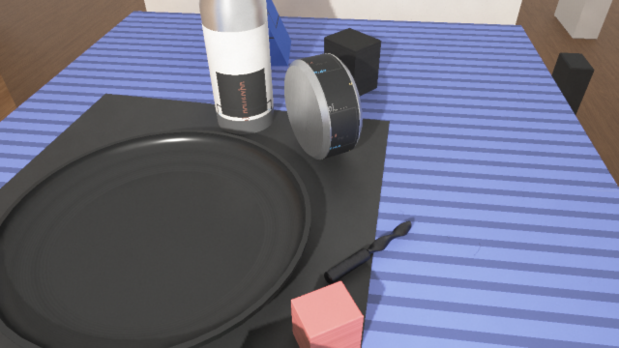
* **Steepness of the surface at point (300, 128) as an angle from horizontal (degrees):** 90
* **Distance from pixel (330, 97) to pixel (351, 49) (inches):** 5.0
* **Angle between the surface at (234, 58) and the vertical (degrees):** 0
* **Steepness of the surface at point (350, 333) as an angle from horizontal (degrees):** 90
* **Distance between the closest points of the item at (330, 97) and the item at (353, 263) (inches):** 3.2
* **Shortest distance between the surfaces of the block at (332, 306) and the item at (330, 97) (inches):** 5.1
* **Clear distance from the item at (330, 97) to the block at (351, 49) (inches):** 2.2
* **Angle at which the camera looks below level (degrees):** 39
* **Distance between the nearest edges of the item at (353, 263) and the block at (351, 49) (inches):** 7.4
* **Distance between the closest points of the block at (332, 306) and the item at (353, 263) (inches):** 0.8
